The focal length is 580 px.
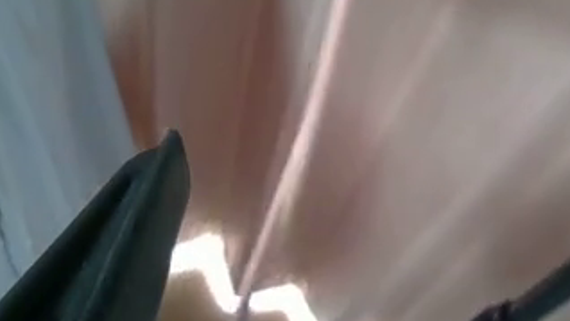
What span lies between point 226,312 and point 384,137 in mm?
573

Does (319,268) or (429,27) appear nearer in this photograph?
(429,27)

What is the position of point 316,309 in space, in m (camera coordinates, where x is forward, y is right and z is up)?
(1.145, 0.067, -0.297)

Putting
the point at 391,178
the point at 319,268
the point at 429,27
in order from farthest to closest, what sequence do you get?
the point at 319,268, the point at 391,178, the point at 429,27

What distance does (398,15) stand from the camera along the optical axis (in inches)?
23.21

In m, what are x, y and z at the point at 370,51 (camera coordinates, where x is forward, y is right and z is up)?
(0.638, 0.097, 0.120)

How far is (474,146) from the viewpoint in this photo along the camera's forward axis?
0.66 meters

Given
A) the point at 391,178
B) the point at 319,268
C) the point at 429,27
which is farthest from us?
the point at 319,268

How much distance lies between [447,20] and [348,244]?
18.18 inches

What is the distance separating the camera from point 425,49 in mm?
602

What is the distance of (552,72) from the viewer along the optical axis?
551 millimetres

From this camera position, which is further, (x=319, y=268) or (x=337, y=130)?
(x=319, y=268)

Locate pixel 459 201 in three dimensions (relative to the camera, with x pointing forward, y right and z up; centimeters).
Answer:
(74.4, 23.4, -5.5)

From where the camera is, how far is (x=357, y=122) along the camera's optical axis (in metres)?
0.73

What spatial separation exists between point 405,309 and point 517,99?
1.707 feet

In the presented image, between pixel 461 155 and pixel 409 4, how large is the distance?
0.20m

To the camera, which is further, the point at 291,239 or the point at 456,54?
the point at 291,239

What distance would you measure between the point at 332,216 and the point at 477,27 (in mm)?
418

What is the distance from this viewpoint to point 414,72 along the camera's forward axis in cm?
62.9

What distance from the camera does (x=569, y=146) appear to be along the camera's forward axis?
0.60m

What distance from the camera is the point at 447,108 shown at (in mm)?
641

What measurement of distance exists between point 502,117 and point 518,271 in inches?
11.12

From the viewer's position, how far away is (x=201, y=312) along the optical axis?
1.12 m
